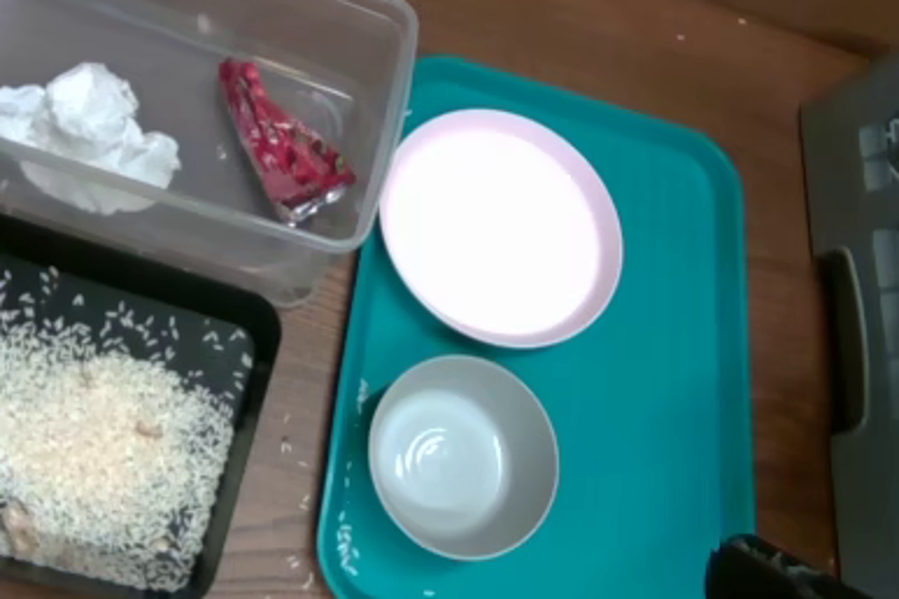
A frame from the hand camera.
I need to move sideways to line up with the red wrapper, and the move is 3.5 centimeters to the left.
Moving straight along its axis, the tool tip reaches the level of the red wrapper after 41.9 centimeters.
